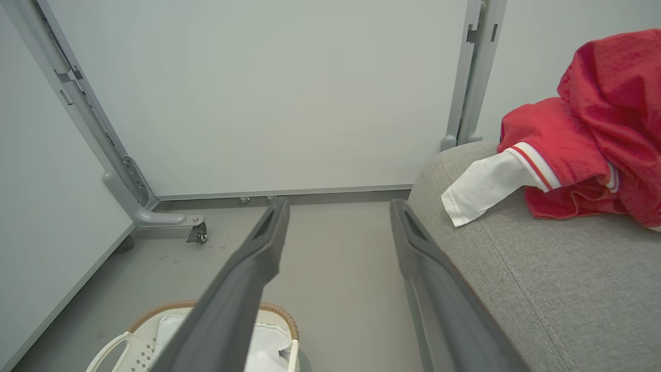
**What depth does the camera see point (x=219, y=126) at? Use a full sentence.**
From where the picture was taken, point (x=219, y=126) is about 726 millimetres away.

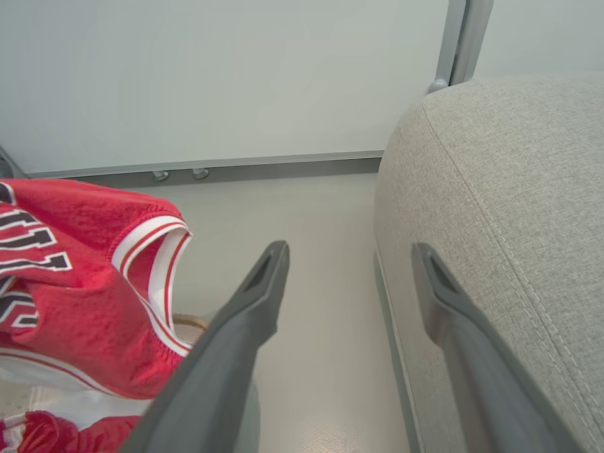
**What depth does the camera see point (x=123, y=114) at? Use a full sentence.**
From where the picture was taken, point (x=123, y=114) is about 681 millimetres away.

